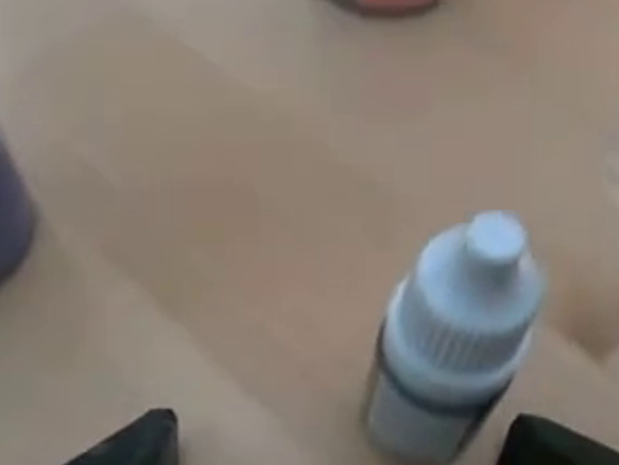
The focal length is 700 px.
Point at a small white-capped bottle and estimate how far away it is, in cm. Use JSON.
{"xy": [451, 344], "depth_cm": 6.7}
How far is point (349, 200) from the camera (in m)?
0.112
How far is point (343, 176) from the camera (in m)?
0.114
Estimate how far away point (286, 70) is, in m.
0.125
